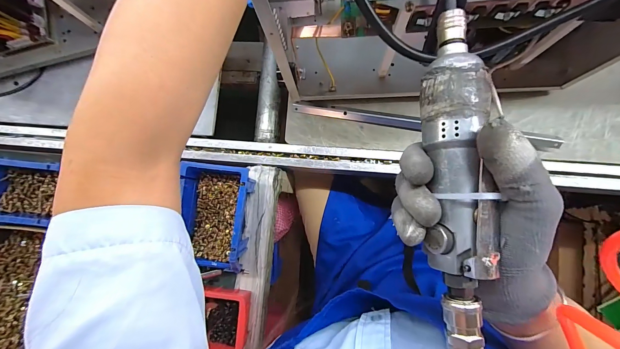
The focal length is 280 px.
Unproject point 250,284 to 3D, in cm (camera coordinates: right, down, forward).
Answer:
(-9.8, 18.1, 46.1)

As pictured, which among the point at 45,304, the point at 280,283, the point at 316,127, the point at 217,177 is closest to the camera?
the point at 45,304

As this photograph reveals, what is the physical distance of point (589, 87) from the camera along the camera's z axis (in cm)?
46.7

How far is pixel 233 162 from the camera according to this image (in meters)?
0.50

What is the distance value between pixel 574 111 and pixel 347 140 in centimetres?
38.1

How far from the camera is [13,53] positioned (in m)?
0.54

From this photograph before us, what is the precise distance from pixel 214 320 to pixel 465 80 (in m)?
0.48

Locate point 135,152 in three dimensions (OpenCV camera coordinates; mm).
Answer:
(-98, -12, 157)

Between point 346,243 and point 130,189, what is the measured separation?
466mm

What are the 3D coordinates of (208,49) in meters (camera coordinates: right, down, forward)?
(-0.063, -0.078, 0.174)

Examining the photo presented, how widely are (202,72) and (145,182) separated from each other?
0.08 meters

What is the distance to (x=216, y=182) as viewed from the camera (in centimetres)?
45.0

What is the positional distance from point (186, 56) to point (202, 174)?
31.0 cm

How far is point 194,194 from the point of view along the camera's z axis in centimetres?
44.3

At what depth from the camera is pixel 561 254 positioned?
2.849ft

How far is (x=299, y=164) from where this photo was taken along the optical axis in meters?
0.50

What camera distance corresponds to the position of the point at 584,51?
0.42 metres

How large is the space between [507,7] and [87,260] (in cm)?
46.4

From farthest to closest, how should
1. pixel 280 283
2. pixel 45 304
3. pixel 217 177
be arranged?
pixel 280 283 > pixel 217 177 > pixel 45 304

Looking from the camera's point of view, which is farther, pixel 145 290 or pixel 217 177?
pixel 217 177

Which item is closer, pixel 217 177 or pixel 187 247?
pixel 187 247

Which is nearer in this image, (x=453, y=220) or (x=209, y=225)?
(x=453, y=220)

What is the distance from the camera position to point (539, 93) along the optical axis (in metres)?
0.49
